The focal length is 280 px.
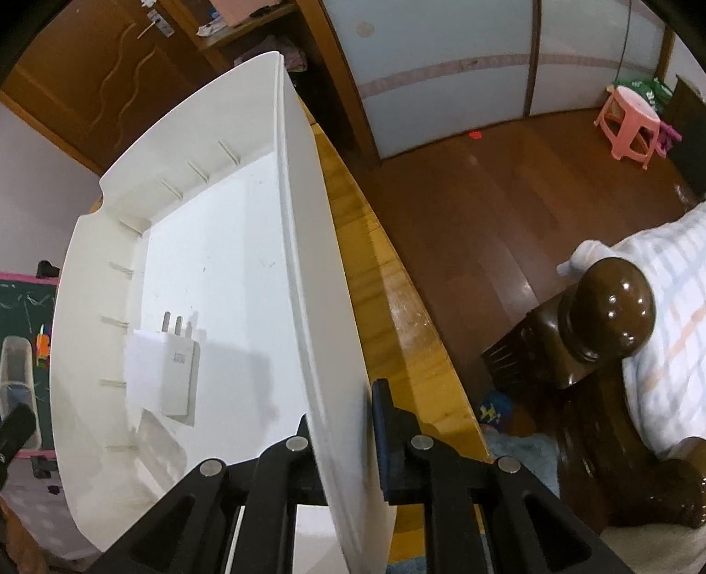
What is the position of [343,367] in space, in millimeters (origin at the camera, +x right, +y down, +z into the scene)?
(-3, 25, 86)

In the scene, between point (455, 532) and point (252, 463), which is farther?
point (252, 463)

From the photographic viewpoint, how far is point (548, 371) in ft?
0.988

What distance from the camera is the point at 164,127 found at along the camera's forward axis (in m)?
0.172

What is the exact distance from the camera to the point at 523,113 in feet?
3.005

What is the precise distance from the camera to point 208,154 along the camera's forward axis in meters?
0.213

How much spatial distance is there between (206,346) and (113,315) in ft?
0.438

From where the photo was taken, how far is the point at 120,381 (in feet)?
0.603

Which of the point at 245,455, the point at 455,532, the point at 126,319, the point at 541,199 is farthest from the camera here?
the point at 541,199

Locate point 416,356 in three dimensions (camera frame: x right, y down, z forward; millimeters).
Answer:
(32, 34, 136)

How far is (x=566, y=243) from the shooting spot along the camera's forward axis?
0.738m

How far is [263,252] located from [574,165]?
125.4 centimetres

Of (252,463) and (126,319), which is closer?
(252,463)

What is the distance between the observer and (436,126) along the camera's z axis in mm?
927

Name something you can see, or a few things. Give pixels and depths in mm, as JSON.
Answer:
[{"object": "white charger", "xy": [174, 372], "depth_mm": 155}]

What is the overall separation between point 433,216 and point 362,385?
86.1cm

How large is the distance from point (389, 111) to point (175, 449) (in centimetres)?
101.2

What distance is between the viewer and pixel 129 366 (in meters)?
0.156
